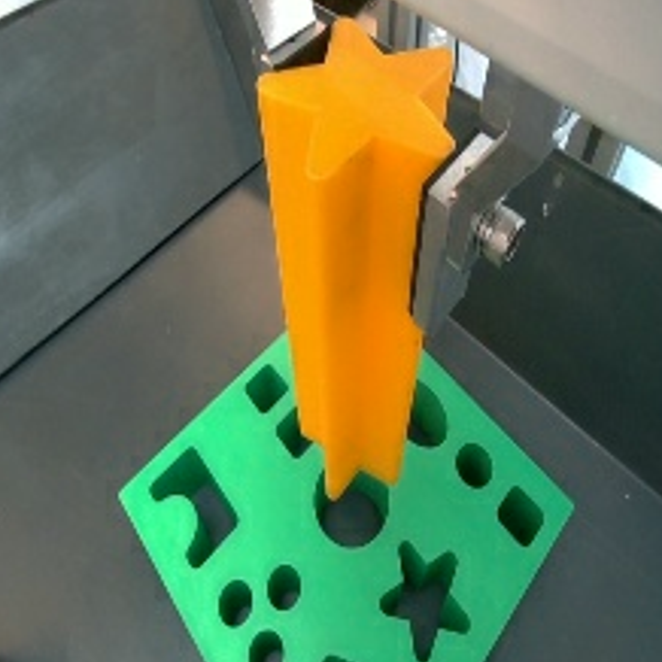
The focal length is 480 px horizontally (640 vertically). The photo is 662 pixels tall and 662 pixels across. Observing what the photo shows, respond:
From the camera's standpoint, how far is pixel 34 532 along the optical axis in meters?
0.379

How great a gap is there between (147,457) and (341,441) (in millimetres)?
273

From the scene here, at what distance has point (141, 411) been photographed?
427 mm

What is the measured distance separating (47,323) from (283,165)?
42.7cm

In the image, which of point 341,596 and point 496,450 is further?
point 496,450

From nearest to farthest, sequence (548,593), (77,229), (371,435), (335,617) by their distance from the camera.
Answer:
(371,435), (335,617), (548,593), (77,229)

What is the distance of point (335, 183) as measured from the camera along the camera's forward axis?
0.114 meters

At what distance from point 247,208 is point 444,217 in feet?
1.526

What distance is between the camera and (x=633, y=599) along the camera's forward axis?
0.344 meters

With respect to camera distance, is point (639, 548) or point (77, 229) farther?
point (77, 229)

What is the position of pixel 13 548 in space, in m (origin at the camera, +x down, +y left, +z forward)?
(0.129, 0.250, 0.374)

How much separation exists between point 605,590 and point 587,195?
8.67 inches

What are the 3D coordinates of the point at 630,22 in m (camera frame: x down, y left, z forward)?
(-0.031, -0.039, 0.061)

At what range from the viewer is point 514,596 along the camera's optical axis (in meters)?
0.301

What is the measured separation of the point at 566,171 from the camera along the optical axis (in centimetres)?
32.6

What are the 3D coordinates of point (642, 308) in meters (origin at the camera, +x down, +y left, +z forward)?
(-0.012, -0.221, 0.329)

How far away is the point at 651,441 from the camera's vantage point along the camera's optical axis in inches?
14.45

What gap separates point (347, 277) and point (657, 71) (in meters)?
0.087

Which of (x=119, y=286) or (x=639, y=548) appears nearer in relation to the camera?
(x=639, y=548)

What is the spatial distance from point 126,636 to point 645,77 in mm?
390

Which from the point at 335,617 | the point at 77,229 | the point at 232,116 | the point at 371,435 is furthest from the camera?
the point at 232,116

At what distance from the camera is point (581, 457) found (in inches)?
15.63

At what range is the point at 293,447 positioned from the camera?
39.5 centimetres
